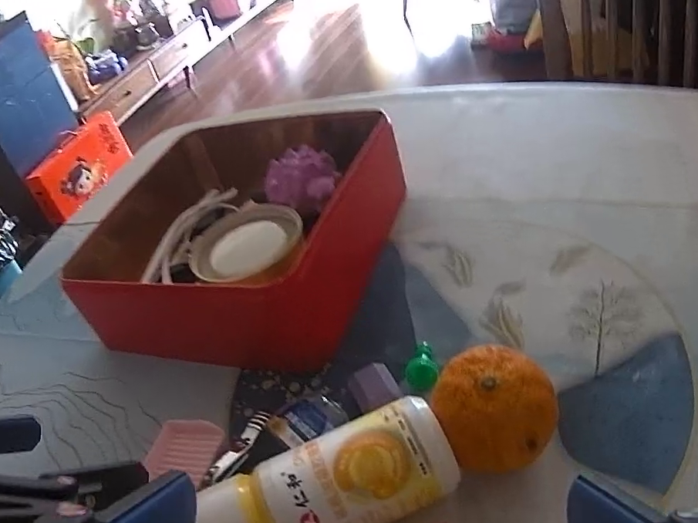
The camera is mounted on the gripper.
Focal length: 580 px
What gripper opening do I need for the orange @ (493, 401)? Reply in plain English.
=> The orange @ (493, 401) is roughly 4.7 centimeters across.
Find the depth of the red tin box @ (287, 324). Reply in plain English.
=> From the viewpoint of this photo, the red tin box @ (287, 324) is 28.4 centimeters away.
